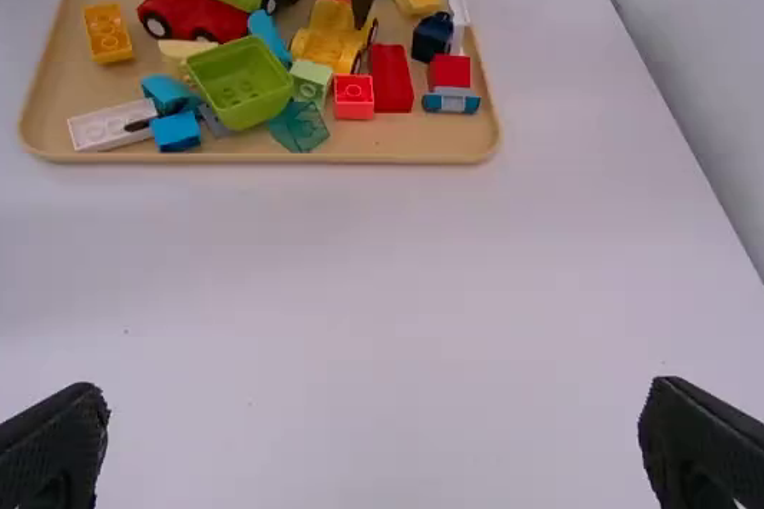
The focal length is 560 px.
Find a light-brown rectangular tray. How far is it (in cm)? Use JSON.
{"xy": [72, 85], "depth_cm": 45.9}
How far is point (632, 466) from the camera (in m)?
0.347
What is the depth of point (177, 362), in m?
0.350
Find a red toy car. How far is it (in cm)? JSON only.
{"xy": [179, 12], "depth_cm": 48.2}
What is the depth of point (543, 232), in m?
0.437
